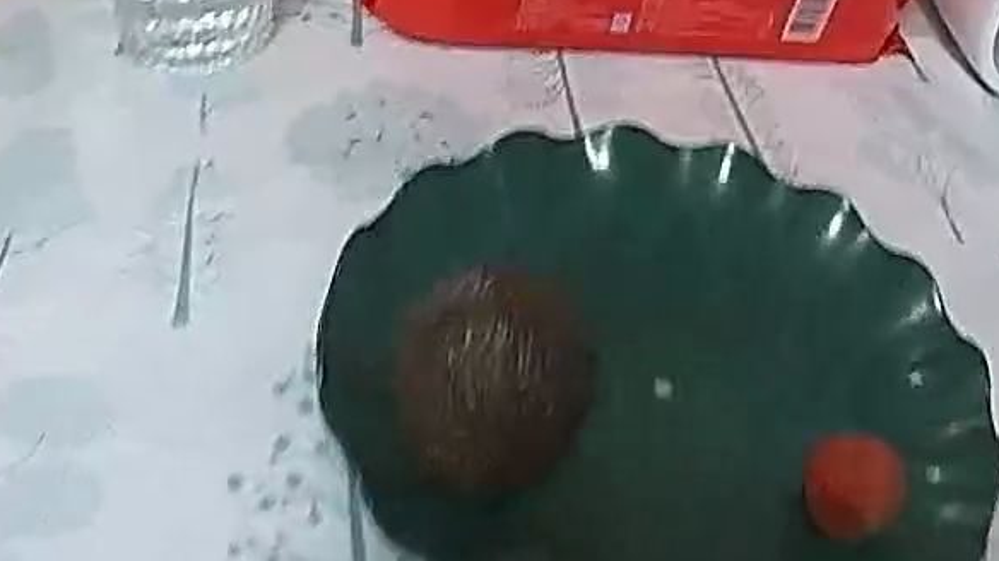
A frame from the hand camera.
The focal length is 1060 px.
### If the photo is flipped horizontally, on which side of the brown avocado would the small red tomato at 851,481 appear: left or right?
left

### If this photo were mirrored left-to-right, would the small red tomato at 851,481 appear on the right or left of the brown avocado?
left

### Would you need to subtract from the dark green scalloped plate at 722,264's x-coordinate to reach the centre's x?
yes

